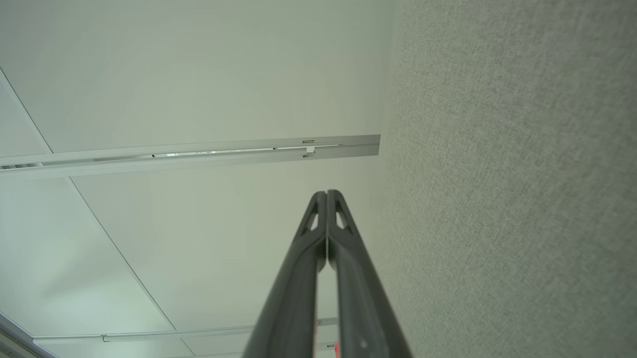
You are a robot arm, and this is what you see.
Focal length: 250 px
Question: Say which is more distant from the camera: the spot at pixel 445,128 or the spot at pixel 71,40.
Answer: The spot at pixel 71,40

Question: Determine whether the spot at pixel 436,53 or the spot at pixel 507,82 is closer to the camera.
Answer: The spot at pixel 507,82

Question: In this image, is the spot at pixel 333,117 over 33 centimetres away from the camera? True or false?
Answer: True

Question: How far does the spot at pixel 123,157 lie from the point of view of this shot?
Answer: Roughly 73.6 centimetres

Question: Camera-to-spot at pixel 113,47 range?
Answer: Roughly 57.6 centimetres

Question: Estimate how far the spot at pixel 71,40 lies from the spot at pixel 333,117 in the physical scene.
Answer: Roughly 67.4 centimetres

Question: In the actual world, the spot at pixel 123,157 is how far from the spot at pixel 436,53?
Answer: Roughly 87.2 centimetres

